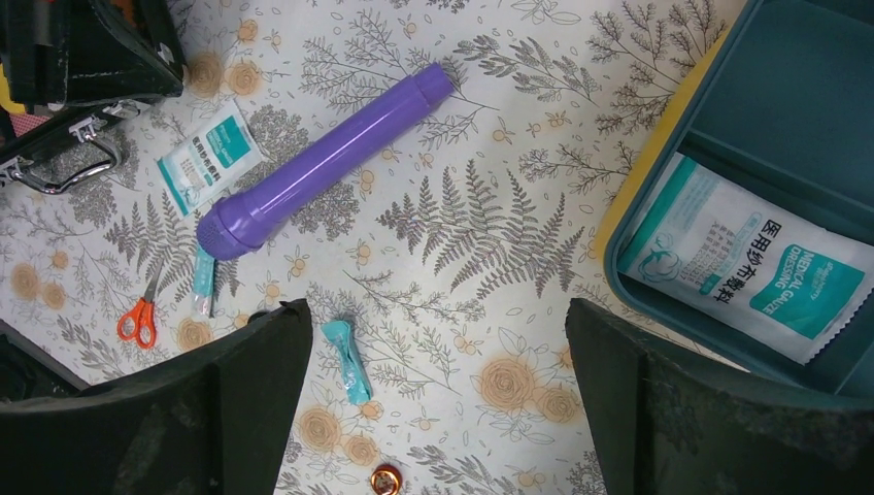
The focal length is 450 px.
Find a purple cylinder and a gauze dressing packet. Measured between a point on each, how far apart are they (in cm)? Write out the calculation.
Purple cylinder: pixel (241, 221), depth ≈ 34.2 cm
Gauze dressing packet: pixel (724, 252), depth ≈ 19.5 cm
Offset across the image ≈ 27.9 cm
Depth offset = 34.2 - 19.5 = 14.7 cm
Straight-line distance = sqrt(offset across the image^2 + depth offset^2) = sqrt(27.9^2 + 14.7^2) = 31.5 cm
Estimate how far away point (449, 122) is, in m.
0.338
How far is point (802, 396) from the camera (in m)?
0.069
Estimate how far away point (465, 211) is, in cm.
34.1
